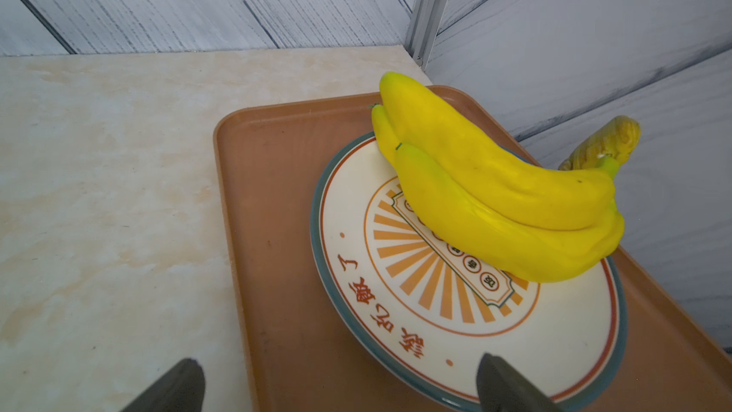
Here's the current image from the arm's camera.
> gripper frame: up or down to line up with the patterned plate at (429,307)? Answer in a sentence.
The gripper should go down.
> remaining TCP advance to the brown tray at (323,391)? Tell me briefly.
Around 24 millimetres forward.
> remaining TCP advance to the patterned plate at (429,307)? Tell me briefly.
Around 58 millimetres forward.
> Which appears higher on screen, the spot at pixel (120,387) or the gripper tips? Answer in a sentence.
In the shot, the gripper tips appear higher than the spot at pixel (120,387).
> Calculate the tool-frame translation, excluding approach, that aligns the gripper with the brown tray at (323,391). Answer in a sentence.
Go 11 millimetres left and 59 millimetres down.
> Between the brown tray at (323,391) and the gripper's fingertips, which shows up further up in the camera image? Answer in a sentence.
In the camera image, the gripper's fingertips appear further up.
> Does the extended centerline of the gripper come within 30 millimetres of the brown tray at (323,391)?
No.
